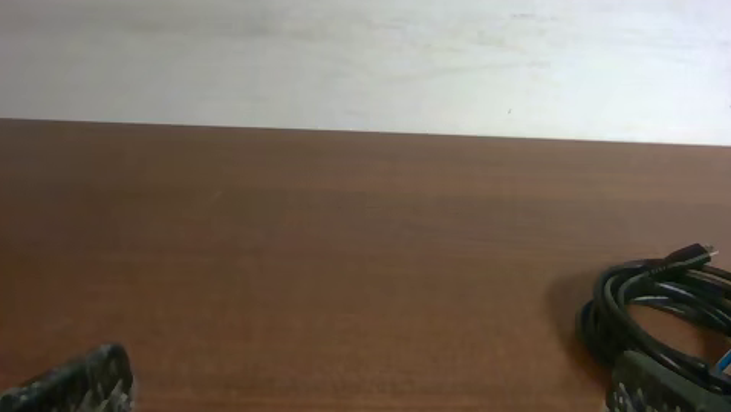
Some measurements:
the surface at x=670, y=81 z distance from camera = 0.57 metres
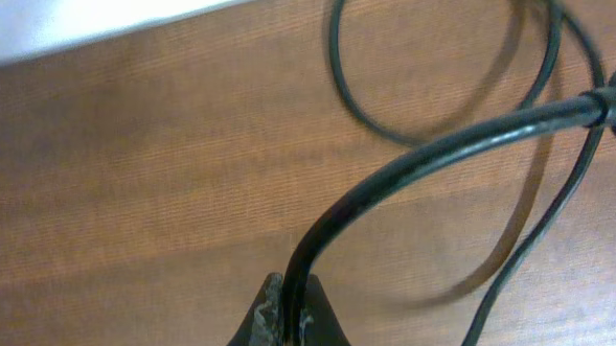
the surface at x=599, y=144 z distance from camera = 0.20 metres
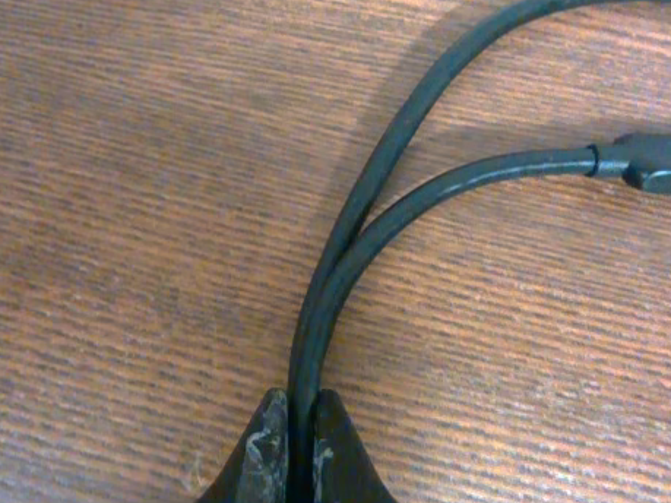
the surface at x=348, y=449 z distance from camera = 0.07 metres
